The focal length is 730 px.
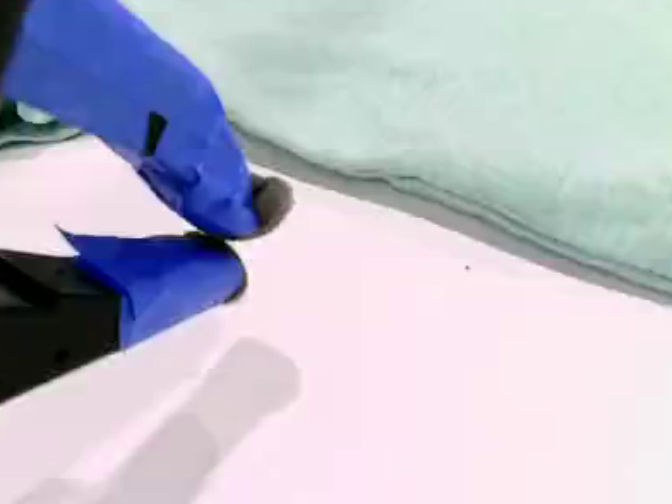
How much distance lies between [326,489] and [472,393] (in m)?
0.033

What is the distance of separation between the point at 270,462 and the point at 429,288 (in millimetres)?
53

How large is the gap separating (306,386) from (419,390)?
2.5 centimetres

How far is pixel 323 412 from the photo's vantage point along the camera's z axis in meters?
0.145

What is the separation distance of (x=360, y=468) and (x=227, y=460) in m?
0.028

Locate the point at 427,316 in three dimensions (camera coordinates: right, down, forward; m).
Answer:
(0.019, 0.015, 0.155)

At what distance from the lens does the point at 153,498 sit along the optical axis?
0.466ft

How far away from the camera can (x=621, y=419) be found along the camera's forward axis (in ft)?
0.410

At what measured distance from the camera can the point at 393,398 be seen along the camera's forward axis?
14.2cm

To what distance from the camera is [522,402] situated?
13.3 centimetres

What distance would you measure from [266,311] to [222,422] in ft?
0.105

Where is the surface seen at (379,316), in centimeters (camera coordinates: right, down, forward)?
(0.9, 1.5, 15.9)

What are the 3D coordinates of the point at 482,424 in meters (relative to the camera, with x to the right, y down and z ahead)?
(0.026, 0.034, 0.132)

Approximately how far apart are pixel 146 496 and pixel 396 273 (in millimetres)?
74

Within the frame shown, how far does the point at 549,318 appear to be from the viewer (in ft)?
0.476

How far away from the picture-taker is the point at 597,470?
0.120 m

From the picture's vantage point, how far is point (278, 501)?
0.133m

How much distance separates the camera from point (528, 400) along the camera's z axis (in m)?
0.133
